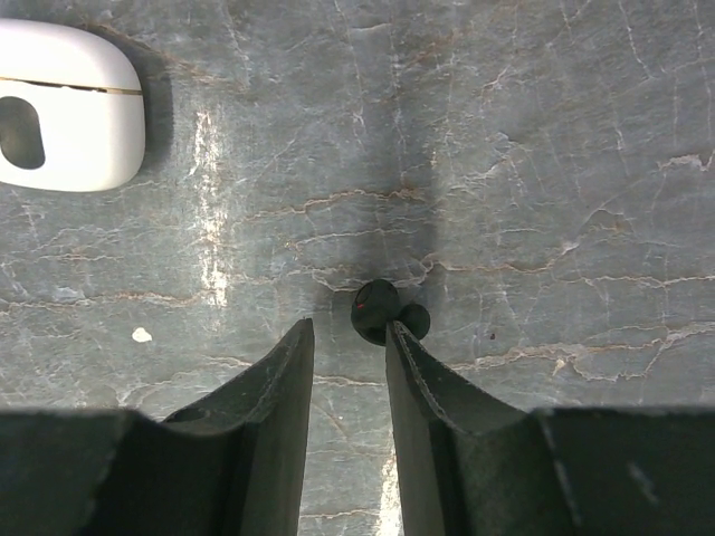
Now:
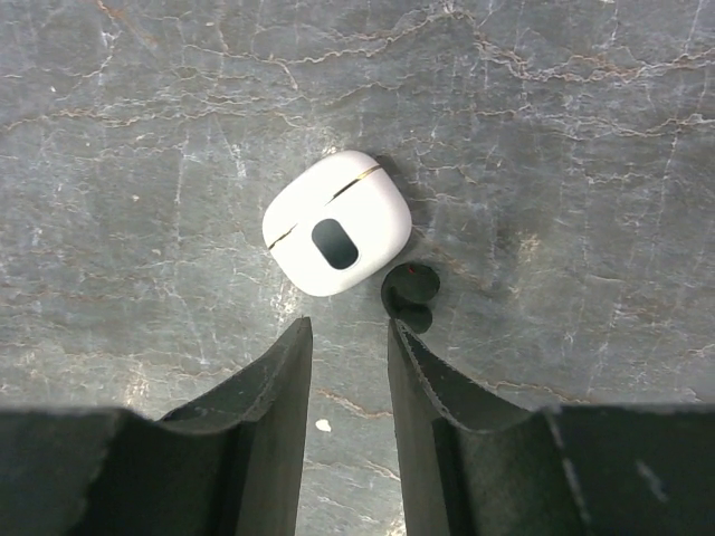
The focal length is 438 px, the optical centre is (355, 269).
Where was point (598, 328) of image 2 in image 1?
[384, 94]
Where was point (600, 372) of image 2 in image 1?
[405, 148]
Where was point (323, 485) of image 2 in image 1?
[173, 405]
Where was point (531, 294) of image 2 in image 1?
[297, 78]
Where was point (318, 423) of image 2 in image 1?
[135, 335]
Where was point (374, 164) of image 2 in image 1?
moved
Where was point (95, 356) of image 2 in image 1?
out of view
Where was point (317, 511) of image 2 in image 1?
hidden
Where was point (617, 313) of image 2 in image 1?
[396, 67]
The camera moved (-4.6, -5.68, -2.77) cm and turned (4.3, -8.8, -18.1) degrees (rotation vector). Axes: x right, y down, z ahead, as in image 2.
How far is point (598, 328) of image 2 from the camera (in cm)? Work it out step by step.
Match in image 1: (384, 94)
Lens distortion: small
Without the rotation = (384, 94) rotated by (-4.3, 8.8, 18.1) degrees = (499, 154)
Parallax in y = 154 − 328 = -174 px
Pixels from centre = 154 − 269 = -115 px
Depth = (focal length × move down − pixels from centre × move ahead) ÷ parallax = (438 × (-5.68) − (-115) × (-2.77)) ÷ (-174) = (-2487.84 − 318.55) ÷ (-174) = -2806.39 ÷ (-174) = 16.1 cm
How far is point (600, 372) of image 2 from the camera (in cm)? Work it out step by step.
Match in image 1: (405, 148)
Lens distortion: small
Without the rotation = (405, 148) rotated by (-4.3, 8.8, 18.1) degrees = (504, 211)
Parallax in y = 211 − 372 = -161 px
Pixels from centre = 211 − 269 = -58 px
Depth = (focal length × move down − pixels from centre × move ahead) ÷ parallax = (438 × (-5.68) − (-58) × (-2.77)) ÷ (-161) = (-2487.84 − 160.66) ÷ (-161) = -2648.5 ÷ (-161) = 16.5 cm
